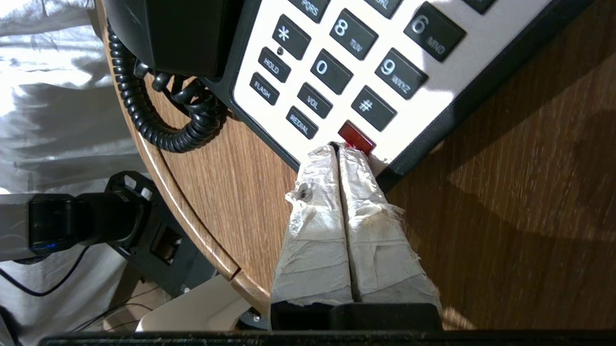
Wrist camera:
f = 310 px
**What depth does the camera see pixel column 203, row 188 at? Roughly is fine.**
approximately 23 cm

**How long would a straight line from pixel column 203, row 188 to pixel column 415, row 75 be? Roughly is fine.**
approximately 18 cm

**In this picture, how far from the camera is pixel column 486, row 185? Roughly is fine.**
approximately 13 cm

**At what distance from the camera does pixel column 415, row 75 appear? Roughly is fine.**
approximately 10 cm

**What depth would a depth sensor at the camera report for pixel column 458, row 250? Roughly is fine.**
approximately 15 cm

